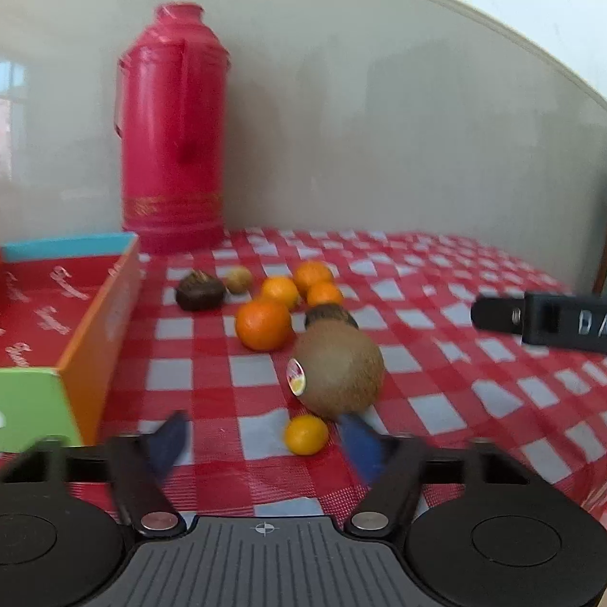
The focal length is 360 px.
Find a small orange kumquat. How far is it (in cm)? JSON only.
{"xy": [306, 434], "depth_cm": 17.3}
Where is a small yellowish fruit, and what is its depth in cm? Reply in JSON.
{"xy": [239, 279], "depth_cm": 34.1}
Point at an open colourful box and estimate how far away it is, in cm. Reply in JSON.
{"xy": [11, 331], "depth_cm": 26.1}
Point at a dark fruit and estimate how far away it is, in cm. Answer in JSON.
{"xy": [200, 290], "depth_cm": 30.7}
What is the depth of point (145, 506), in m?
0.065
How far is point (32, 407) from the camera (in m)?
0.136
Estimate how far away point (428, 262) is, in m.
0.488
